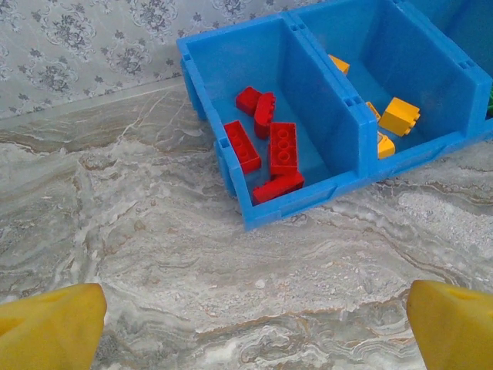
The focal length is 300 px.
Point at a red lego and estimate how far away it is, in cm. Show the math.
Position in the image: (249, 158)
Edges: (233, 122), (254, 170)
Span in pixels = √((254 − 233)² + (170 − 122)²) = 52 px
Physical span ≈ 6.8 cm
Depth = focal length × physical span ÷ span in pixels = 300 × 6.8 ÷ 52 = 39.2 cm
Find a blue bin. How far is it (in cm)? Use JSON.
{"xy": [399, 55], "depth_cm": 42.8}
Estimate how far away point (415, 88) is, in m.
0.420
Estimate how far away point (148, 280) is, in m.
0.350
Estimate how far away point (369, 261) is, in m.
0.357
